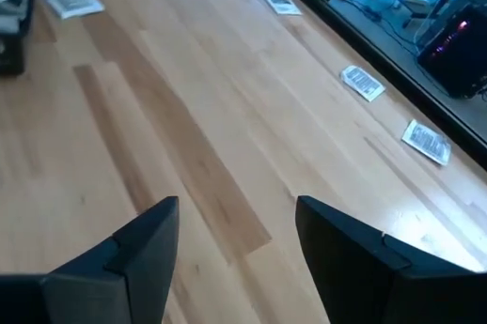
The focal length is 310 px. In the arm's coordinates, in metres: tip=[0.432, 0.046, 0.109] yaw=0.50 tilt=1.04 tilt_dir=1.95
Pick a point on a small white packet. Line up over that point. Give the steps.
Small white packet: at (419, 136)
Going straight down, the gripper lands at: (193, 292)
Gap right in the image ≈ 0.278 m
Gap up in the image ≈ 0.202 m
Image right, in the arm's axes = (cos(yaw), sin(yaw)) = (cos(0.50), sin(0.50)) = (0.878, 0.479)
Image up, in the arm's axes = (-sin(yaw), cos(yaw)) = (-0.479, 0.878)
Move = gap right · image right + gap up · image up = 0.278 · (0.878, 0.479) + 0.202 · (-0.479, 0.878) = (0.147, 0.311) m
Goal = tip + move = (0.432, 0.046) + (0.147, 0.311) = (0.579, 0.357) m
Length of the move = √(0.147² + 0.311²) = 0.344 m
Lined up before the move (within 0.02 m)? 0.344 ≥ 0.02, so no
